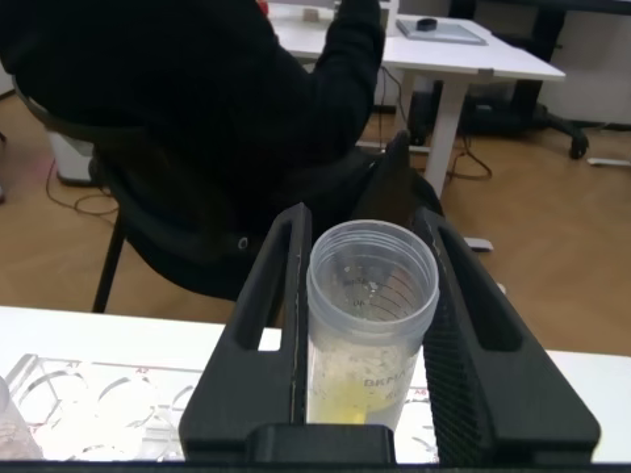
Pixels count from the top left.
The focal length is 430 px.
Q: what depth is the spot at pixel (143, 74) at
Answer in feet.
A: Roughly 1.8 ft.
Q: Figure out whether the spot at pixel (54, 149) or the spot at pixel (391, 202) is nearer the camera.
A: The spot at pixel (391, 202) is in front.
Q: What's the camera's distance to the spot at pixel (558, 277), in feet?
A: The depth is 5.2 ft.
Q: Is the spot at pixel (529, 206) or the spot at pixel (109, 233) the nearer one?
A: The spot at pixel (109, 233) is the nearer one.
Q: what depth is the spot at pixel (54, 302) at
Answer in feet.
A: 4.4 ft, roughly.
